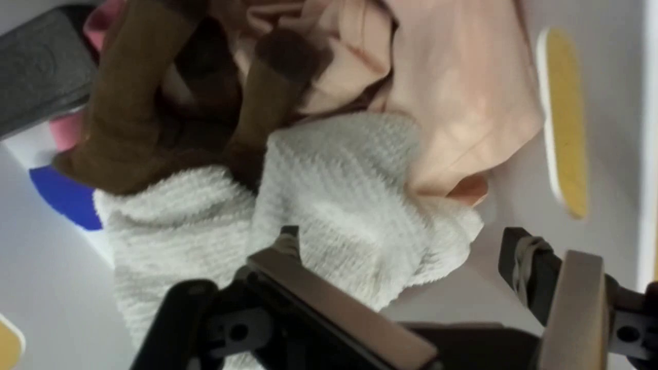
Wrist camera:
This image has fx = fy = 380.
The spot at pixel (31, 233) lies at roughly 300 millimeters from the camera.
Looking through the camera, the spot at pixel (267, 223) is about 172 millimeters away.
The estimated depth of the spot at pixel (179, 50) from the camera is 174 millimeters.
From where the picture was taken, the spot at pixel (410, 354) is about 72 millimeters away.
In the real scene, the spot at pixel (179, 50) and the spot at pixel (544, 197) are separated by 214 millimeters, point to point.
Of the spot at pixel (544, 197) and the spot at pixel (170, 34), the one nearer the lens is the spot at pixel (170, 34).
